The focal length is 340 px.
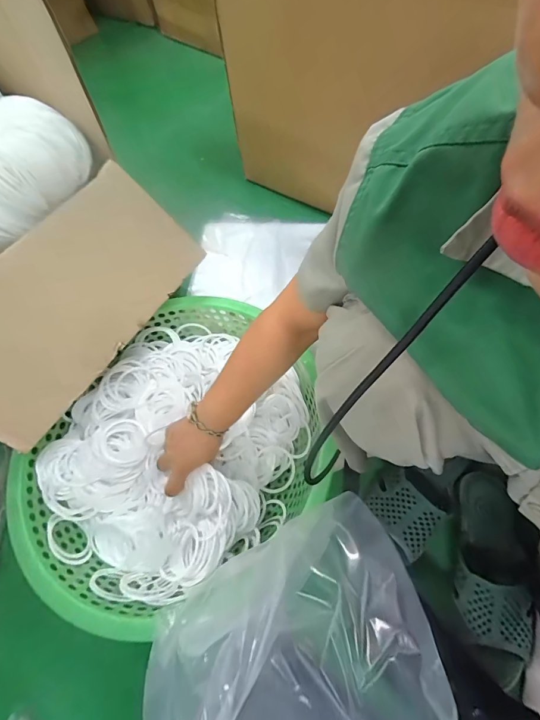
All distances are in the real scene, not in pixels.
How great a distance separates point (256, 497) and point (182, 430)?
0.470 feet

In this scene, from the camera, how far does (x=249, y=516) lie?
1.693ft

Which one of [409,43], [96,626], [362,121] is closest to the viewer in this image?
[96,626]

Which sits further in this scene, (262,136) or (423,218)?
(262,136)

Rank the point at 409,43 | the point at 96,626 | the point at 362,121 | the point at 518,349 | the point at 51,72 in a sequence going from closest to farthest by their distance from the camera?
the point at 518,349
the point at 96,626
the point at 51,72
the point at 409,43
the point at 362,121

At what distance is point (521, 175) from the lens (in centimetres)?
5.8

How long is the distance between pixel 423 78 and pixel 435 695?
1.157 m

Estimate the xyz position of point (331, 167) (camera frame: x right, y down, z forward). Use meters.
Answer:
(0.189, -0.589, 0.979)

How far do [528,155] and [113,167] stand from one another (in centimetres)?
56.0

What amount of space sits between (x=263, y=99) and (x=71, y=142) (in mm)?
446

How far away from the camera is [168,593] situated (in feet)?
1.529

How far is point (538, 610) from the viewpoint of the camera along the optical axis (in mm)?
458

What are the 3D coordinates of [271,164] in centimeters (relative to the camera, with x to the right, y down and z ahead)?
(0.4, -54.2, 89.8)

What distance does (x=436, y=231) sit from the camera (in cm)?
17.9

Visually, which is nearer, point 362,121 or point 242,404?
point 242,404

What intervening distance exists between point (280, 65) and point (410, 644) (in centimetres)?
88.0

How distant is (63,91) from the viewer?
1.596 ft

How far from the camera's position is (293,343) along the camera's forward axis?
39.5 centimetres

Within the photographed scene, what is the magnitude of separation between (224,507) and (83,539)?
0.657 ft

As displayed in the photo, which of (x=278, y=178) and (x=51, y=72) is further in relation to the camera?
(x=278, y=178)

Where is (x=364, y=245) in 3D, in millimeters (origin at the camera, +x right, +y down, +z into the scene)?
(57, -70, 199)

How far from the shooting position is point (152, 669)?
0.360 metres

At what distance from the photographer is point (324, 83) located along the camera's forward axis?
2.424ft
